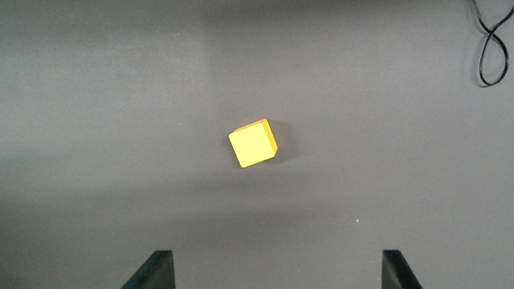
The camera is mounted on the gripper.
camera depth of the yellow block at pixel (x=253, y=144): 48.9 cm
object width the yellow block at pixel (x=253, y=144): 5.6 cm
